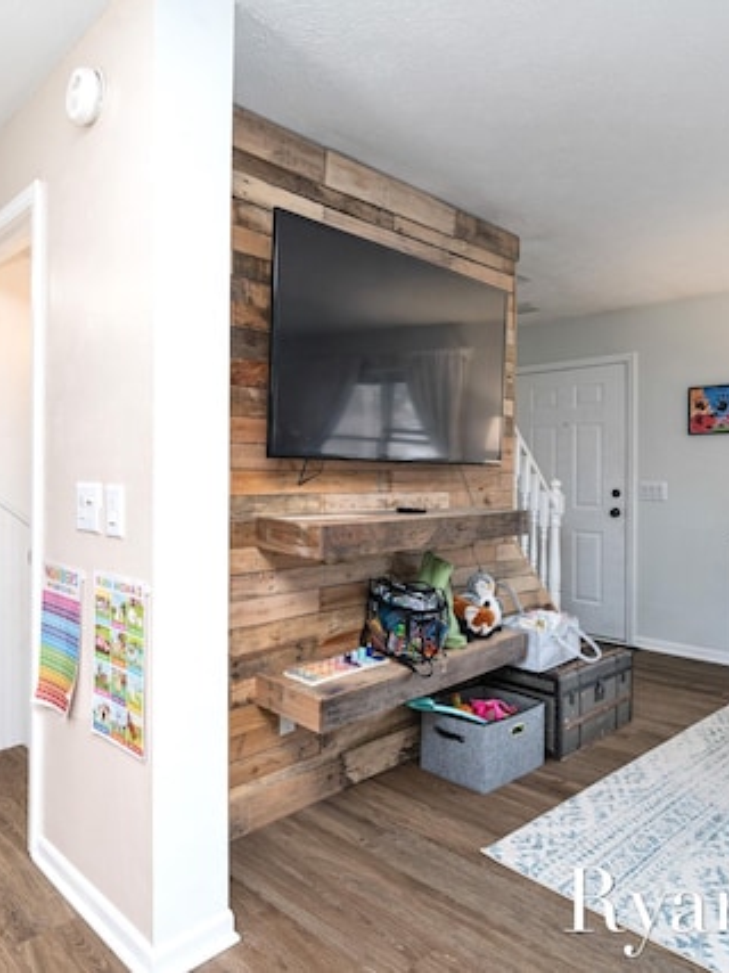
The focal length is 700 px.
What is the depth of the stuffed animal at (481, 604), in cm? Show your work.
Edges: (479, 571), (479, 638)
Actual span ≈ 25.6 cm
Span in the image = 638 − 571 = 67 px
Depth = focal length × actual span ÷ span in the image = 700 × 25.6 ÷ 67 = 267.5 cm
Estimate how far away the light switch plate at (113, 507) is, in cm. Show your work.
Edges: (114, 483), (115, 538)
Actual span ≈ 13.5 cm
Span in the image = √((115 − 114)² + (538 − 483)²) = 55 px
Depth = focal length × actual span ÷ span in the image = 700 × 13.5 ÷ 55 = 171.8 cm
